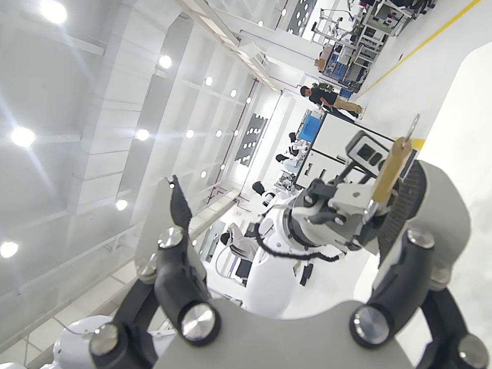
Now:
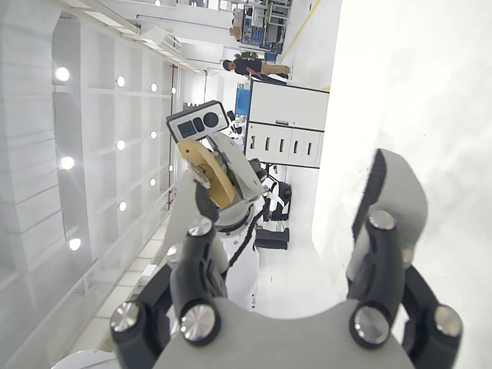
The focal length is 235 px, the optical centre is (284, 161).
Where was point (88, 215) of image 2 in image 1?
[141, 184]
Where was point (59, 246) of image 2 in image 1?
[108, 202]
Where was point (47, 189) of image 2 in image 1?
[118, 150]
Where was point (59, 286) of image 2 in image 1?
[94, 236]
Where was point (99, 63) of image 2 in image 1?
[196, 61]
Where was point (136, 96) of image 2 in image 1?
[217, 97]
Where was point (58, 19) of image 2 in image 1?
[177, 17]
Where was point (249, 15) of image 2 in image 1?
[337, 51]
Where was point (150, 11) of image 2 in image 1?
[252, 29]
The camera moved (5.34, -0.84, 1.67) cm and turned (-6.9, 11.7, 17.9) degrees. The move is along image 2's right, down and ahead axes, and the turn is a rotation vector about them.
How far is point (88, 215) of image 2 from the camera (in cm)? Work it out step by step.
Same point in image 1: (141, 184)
Lens distortion: too large to triangulate
Estimated depth ≈ 390.2 cm
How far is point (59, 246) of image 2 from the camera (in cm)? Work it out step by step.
Same point in image 1: (108, 202)
Lens distortion: too large to triangulate
Estimated depth ≈ 330.5 cm
